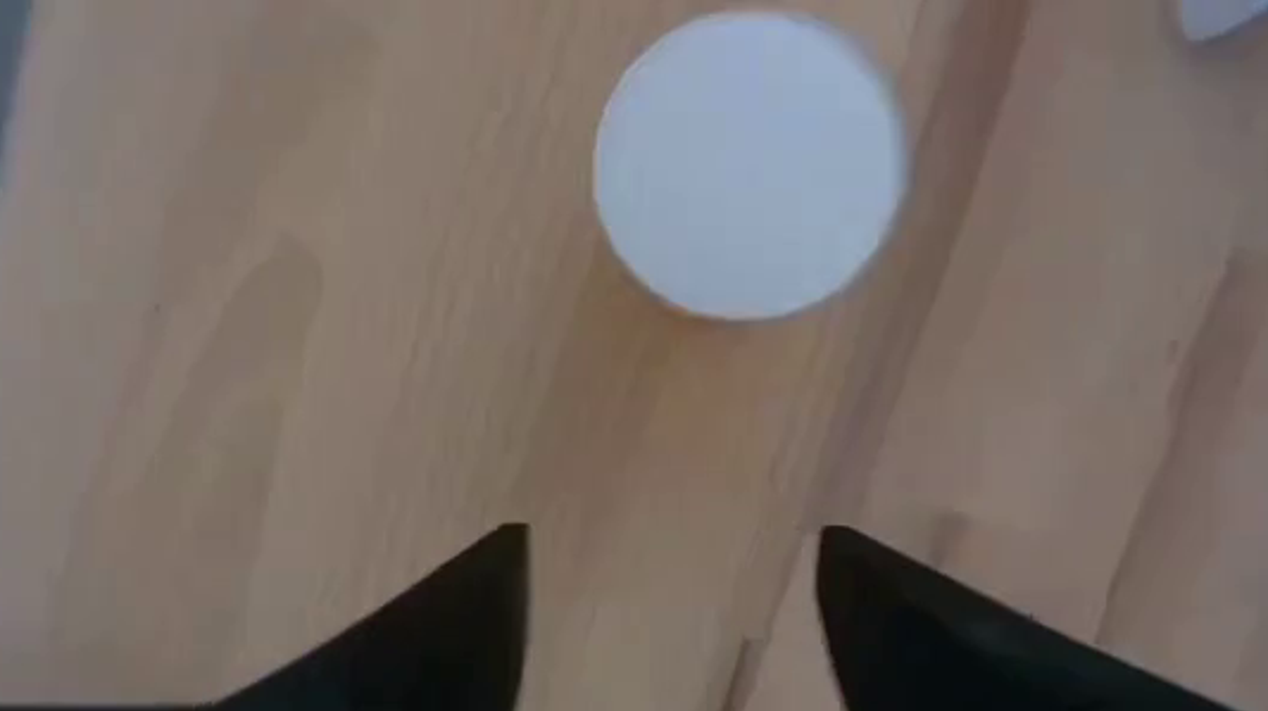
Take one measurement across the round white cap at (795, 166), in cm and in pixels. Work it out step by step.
Real size ~ 4.0 cm
Endpoints: (595, 166), (907, 166)
Size in pixels = 907 - 595 = 312 px
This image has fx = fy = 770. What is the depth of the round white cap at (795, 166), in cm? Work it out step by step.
Depth = focal length * real size / size in pixels = 770 * 4.0 / 312 = 9.9 cm
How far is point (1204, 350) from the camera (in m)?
0.319
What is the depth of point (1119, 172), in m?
0.313
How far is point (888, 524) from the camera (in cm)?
33.0
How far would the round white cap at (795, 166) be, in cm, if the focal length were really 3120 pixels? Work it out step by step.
Depth = focal length * real size / size in pixels = 3120 * 4.0 / 312 = 40.0 cm
